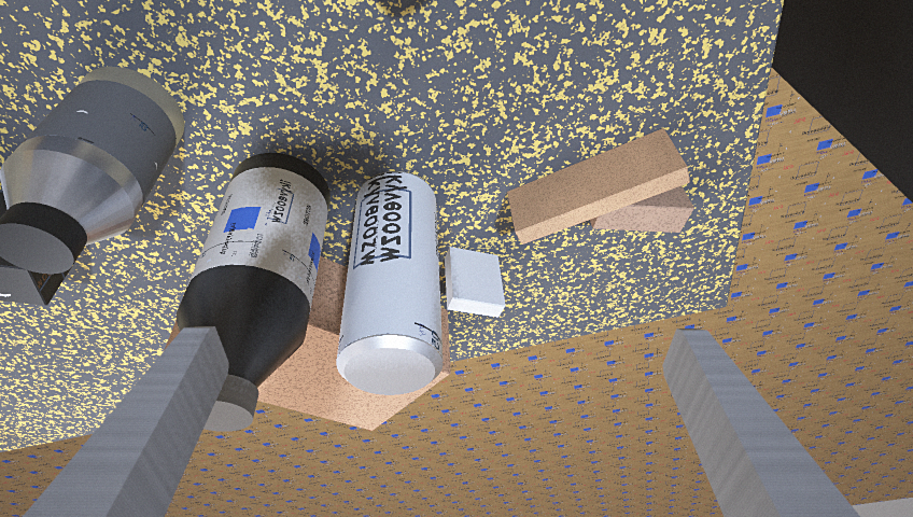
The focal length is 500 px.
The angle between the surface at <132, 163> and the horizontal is 90 deg.
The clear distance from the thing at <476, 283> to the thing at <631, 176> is 5.1 cm.
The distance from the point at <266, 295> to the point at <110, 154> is 9.4 cm.
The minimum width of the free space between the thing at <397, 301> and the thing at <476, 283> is 3.2 cm.
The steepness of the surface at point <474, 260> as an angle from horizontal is 90 deg.
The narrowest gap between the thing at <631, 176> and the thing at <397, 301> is 4.8 cm.
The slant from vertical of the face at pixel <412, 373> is 90 deg.
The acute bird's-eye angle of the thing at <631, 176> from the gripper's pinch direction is 27 deg.
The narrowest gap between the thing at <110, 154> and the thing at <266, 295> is 3.4 cm.
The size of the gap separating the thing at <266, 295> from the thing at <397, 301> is 1.8 cm.
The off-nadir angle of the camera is 47 deg.
